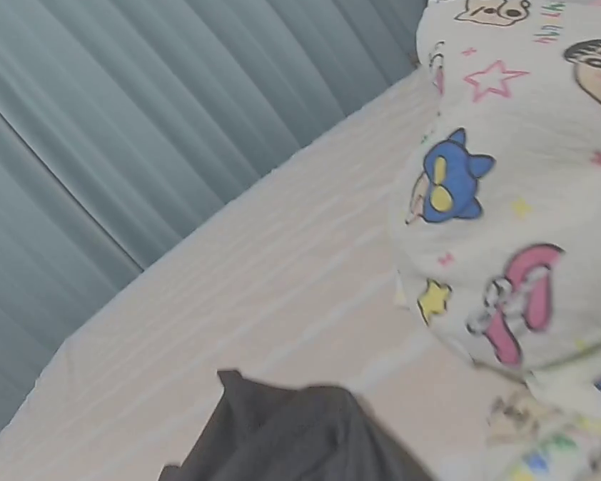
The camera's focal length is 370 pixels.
distance from camera to the spot at pixel x=374, y=392 (millimeters)? Tell me briefly.

Around 186 millimeters.

depth of the spot at pixel x=108, y=70
Give it in millimeters. Tell me briefly.

Depth: 1235 millimeters.

Who's farther from the camera here, the spot at pixel x=25, y=449 or the spot at pixel x=348, y=105? Answer in a sentence.

My answer is the spot at pixel x=348, y=105.

